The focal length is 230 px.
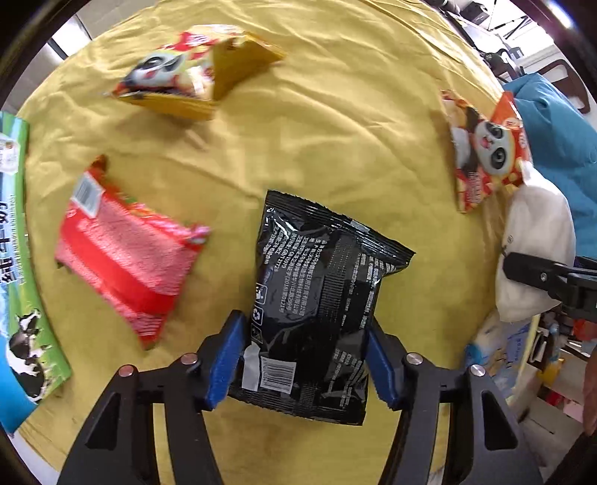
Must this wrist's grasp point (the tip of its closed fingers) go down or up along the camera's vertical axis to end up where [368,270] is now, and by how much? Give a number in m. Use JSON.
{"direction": "up", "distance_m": 0.027}

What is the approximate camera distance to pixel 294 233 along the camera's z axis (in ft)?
0.33

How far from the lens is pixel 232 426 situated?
4.15 inches

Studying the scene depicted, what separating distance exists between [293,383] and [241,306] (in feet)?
0.15

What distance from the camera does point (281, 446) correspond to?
110 millimetres

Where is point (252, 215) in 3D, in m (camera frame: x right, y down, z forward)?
(-0.022, -0.018, 0.101)

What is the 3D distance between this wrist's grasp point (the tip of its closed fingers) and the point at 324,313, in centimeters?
3.6

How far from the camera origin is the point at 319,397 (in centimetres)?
9.8

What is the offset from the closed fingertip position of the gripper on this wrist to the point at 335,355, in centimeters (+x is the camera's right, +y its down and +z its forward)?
(1.7, 1.2, -3.3)

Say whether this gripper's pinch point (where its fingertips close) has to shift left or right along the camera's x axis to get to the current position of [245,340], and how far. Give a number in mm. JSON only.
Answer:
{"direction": "left", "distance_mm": 25}

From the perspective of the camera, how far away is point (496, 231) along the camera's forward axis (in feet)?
0.37

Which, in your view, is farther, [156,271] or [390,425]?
[390,425]

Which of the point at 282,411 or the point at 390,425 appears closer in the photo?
the point at 282,411

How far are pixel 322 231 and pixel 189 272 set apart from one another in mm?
65

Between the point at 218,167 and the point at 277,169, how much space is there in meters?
0.03

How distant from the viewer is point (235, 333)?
9.1 cm

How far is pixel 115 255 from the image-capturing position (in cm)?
9.0

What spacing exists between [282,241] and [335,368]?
64 millimetres

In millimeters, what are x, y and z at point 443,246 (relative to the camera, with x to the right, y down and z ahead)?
(82, -5, 112)

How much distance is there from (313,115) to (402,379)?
0.13 meters

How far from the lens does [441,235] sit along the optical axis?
4.40 inches

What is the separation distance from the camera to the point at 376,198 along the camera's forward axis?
0.353 feet

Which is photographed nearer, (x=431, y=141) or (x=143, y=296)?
(x=143, y=296)

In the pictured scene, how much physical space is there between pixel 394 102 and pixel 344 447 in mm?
234

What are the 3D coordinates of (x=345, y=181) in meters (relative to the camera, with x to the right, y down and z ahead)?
(0.022, -0.035, 0.107)
